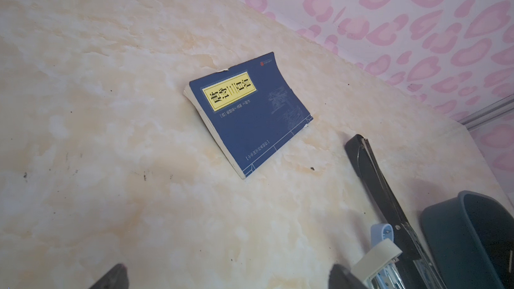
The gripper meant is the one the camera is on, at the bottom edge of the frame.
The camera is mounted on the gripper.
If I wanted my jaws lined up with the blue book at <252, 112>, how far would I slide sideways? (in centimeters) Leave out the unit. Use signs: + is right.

+4.0

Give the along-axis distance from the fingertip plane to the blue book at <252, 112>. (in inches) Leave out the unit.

9.1

